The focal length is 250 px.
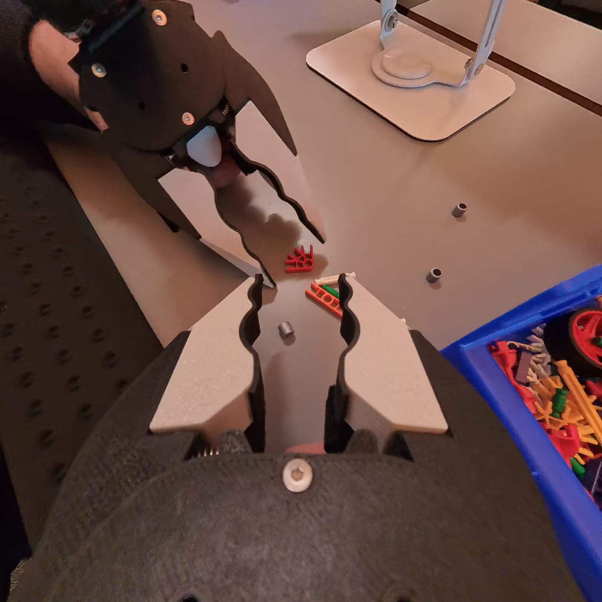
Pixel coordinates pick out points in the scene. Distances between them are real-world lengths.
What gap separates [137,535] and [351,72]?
0.436 meters

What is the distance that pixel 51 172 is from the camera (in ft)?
0.802

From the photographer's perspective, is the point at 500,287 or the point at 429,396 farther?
the point at 500,287

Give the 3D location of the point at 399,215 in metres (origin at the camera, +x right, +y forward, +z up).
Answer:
(0.091, 0.233, 0.079)

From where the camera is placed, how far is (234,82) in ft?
0.483

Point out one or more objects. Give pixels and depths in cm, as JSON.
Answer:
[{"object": "blue plastic bin", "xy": [488, 374], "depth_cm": 12.8}, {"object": "short grey cylindrical sleeve", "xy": [286, 330], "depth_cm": 18.4}]

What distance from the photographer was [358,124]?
28.4cm

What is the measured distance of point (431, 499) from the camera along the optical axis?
0.152 ft

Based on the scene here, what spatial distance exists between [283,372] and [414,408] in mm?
124

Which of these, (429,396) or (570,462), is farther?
(570,462)

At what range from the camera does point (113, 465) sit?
54 millimetres

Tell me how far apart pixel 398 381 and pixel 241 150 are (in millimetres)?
161

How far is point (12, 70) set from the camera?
18.9 cm

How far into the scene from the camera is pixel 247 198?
0.804 feet

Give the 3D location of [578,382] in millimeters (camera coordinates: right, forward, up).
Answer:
(167, 153, -49)

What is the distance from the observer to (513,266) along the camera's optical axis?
210mm

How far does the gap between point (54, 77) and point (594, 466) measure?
16.89 inches

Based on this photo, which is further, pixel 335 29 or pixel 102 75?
pixel 335 29
